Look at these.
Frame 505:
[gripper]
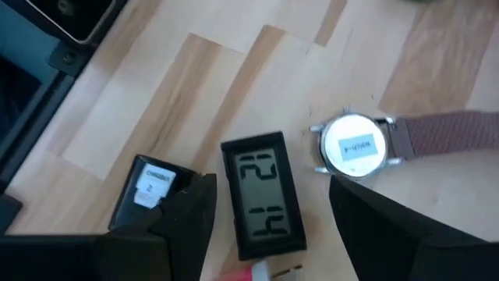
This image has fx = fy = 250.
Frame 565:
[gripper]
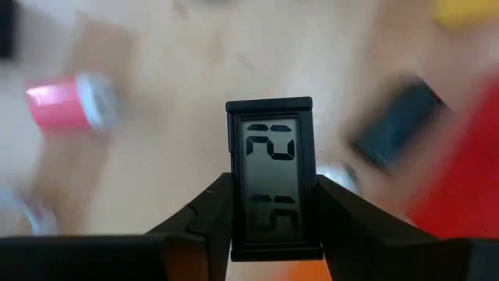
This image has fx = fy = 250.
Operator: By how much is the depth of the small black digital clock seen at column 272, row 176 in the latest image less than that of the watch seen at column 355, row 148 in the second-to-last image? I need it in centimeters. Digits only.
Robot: 4.4
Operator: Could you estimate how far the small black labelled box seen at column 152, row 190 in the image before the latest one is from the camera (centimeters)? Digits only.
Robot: 11.8
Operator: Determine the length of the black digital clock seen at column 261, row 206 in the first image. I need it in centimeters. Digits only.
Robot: 6.2
